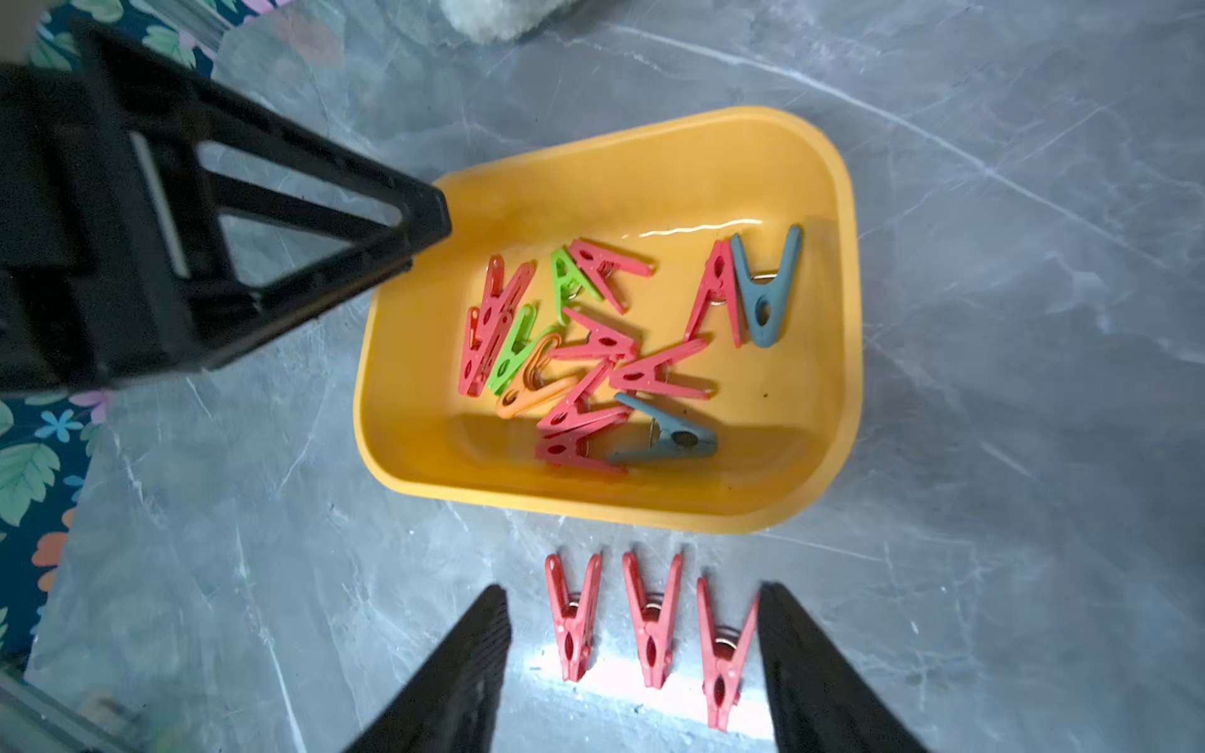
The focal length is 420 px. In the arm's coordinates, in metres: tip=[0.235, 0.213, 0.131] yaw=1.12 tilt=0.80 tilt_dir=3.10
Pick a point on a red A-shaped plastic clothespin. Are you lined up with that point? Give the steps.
Red A-shaped plastic clothespin: at (725, 657)
Going straight down, the gripper lands at: (716, 543)
Gap right in the picture ≈ 0.003 m
Gap up in the picture ≈ -0.044 m
Picture right, in the arm's axes = (cos(yaw), sin(yaw)) = (cos(1.12), sin(1.12)) = (0.436, 0.900)
Picture up, in the arm's axes = (-sin(yaw), cos(yaw)) = (-0.900, 0.436)
Move = gap right × picture right + gap up × picture up = 0.003 × (0.436, 0.900) + (-0.044) × (-0.900, 0.436) = (0.041, -0.016) m
New position = tip + move = (0.235, 0.213) + (0.041, -0.016) = (0.276, 0.197) m
Distance to move = √(0.041² + (-0.016)²) = 0.044 m
Lined up (within 0.02 m)? 0.044 ≥ 0.02, so no
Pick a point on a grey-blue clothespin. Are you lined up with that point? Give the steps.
Grey-blue clothespin: at (763, 299)
Going straight down, the gripper lands at: (716, 543)
Gap right in the picture ≈ 0.032 m
Gap up in the picture ≈ 0.111 m
Picture right, in the arm's axes = (cos(yaw), sin(yaw)) = (cos(1.12), sin(1.12)) = (0.436, 0.900)
Picture up, in the arm's axes = (-sin(yaw), cos(yaw)) = (-0.900, 0.436)
Move = gap right × picture right + gap up × picture up = 0.032 × (0.436, 0.900) + 0.111 × (-0.900, 0.436) = (-0.086, 0.077) m
New position = tip + move = (0.235, 0.213) + (-0.086, 0.077) = (0.149, 0.290) m
Distance to move = √((-0.086)² + 0.077²) = 0.115 m
Lined up (within 0.02 m)? 0.115 ≥ 0.02, so no
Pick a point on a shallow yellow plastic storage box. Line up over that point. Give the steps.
Shallow yellow plastic storage box: at (659, 189)
Going straight down, the gripper lands at: (716, 543)
Gap right in the picture ≈ -0.015 m
Gap up in the picture ≈ 0.167 m
Picture right, in the arm's axes = (cos(yaw), sin(yaw)) = (cos(1.12), sin(1.12)) = (0.436, 0.900)
Picture up, in the arm's axes = (-sin(yaw), cos(yaw)) = (-0.900, 0.436)
Move = gap right × picture right + gap up × picture up = -0.015 × (0.436, 0.900) + 0.167 × (-0.900, 0.436) = (-0.157, 0.059) m
New position = tip + move = (0.235, 0.213) + (-0.157, 0.059) = (0.078, 0.272) m
Distance to move = √((-0.157)² + 0.059²) = 0.168 m
Lined up before moving (within 0.02 m)? 0.168 ≥ 0.02, so no
